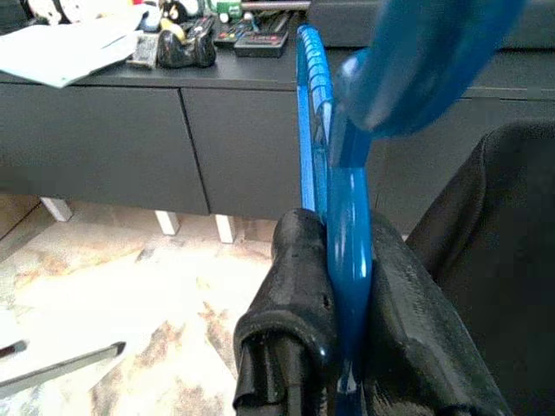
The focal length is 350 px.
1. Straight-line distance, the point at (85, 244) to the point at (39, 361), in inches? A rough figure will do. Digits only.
15
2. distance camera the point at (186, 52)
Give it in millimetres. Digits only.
666
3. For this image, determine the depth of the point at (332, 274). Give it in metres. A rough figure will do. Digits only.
0.06
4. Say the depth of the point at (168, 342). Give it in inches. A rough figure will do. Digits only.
34
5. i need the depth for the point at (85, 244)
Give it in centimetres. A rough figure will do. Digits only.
113
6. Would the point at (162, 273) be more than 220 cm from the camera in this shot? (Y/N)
N
